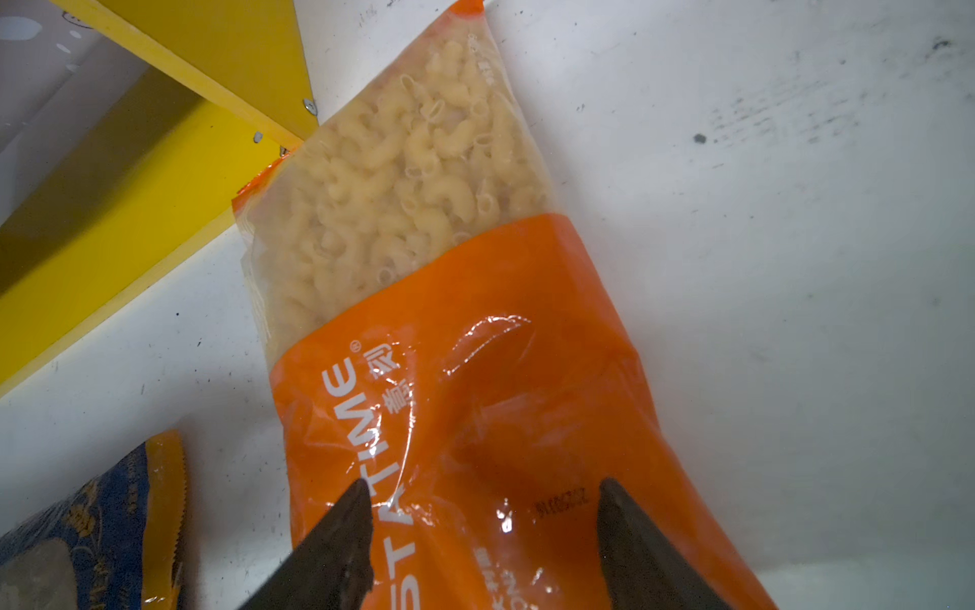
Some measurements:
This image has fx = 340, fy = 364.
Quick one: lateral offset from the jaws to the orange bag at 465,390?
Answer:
left by 0.8 centimeters
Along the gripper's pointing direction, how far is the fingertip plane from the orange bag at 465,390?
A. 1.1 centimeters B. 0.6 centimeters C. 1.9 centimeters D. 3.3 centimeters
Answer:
D. 3.3 centimeters
